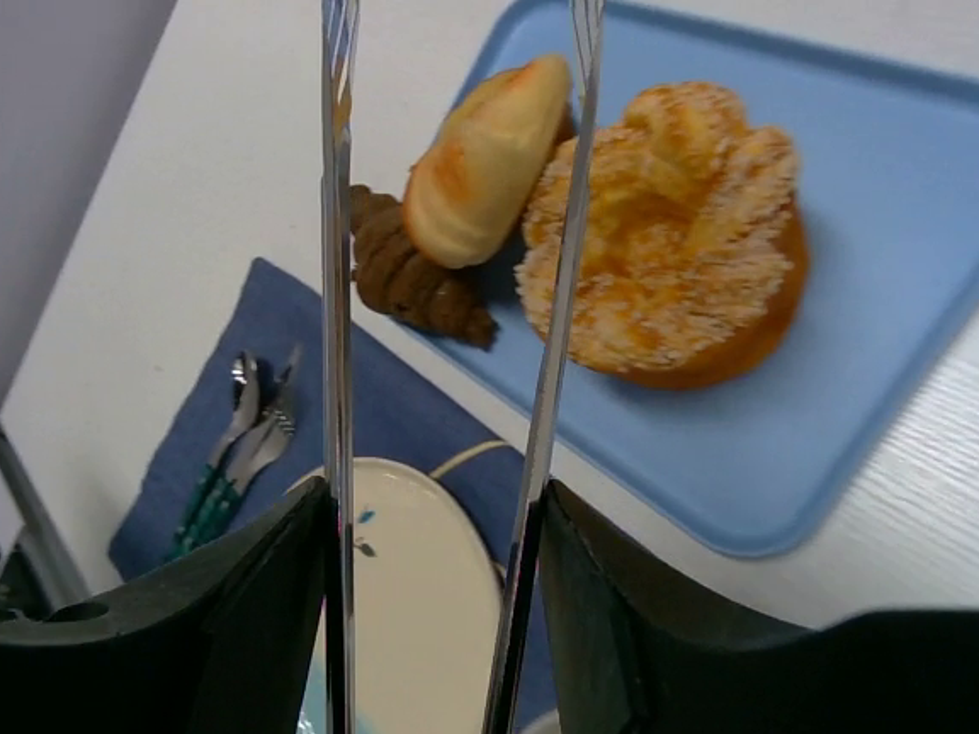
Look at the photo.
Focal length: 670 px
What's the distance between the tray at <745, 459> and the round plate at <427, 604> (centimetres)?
About 19.1 cm
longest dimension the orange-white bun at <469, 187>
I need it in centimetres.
About 9.6 cm
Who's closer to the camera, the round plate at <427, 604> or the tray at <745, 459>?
The tray
